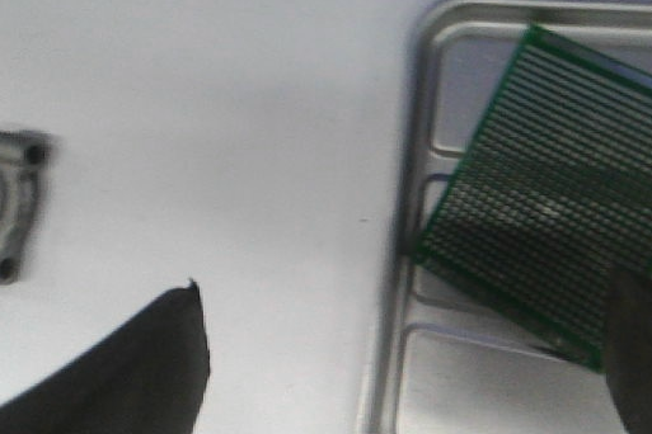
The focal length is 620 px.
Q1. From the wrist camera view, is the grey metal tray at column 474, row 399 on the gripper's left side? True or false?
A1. false

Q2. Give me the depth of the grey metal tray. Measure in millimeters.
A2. about 176 mm

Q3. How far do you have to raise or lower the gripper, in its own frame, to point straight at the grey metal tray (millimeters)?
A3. 55 mm down

